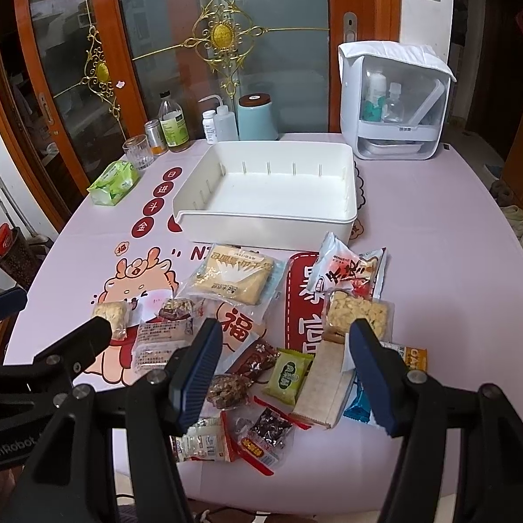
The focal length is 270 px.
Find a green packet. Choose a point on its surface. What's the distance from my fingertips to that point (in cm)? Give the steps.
Where the fingertips would meet: at (287, 327), depth: about 12.9 cm
Green packet: at (288, 375), depth: about 31.7 cm
Ahead = object depth - fingertip depth = 31.7 - 12.9 = 18.8 cm
Right of the fingertips: about 0.3 cm
Down from the fingertips: about 11.9 cm
Distance = sqrt(ahead^2 + right^2 + down^2) = sqrt(18.8^2 + 0.3^2 + 11.9^2) = 22.3 cm
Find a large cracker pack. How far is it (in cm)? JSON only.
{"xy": [236, 278], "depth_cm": 39.5}
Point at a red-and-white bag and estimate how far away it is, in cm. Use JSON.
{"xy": [349, 272], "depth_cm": 37.9}
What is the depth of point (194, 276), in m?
0.401
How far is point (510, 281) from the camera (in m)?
0.387
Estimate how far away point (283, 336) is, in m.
0.370
